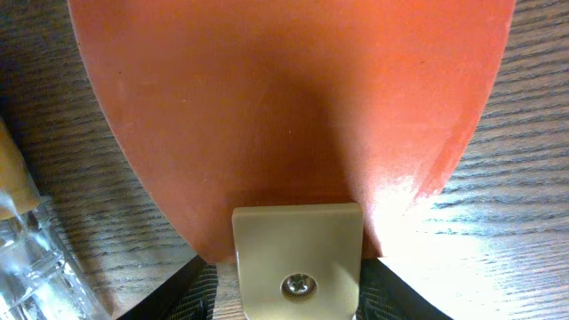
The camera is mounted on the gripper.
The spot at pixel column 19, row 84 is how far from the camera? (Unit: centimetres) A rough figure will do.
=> ~8 cm
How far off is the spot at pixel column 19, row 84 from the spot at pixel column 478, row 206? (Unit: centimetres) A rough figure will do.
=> ~14 cm
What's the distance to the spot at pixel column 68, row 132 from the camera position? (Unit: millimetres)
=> ~86 mm
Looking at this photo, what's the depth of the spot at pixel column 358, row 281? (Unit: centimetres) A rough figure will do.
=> ~8 cm
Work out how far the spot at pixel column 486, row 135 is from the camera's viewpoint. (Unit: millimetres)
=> ~86 mm
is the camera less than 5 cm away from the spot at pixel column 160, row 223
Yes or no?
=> no
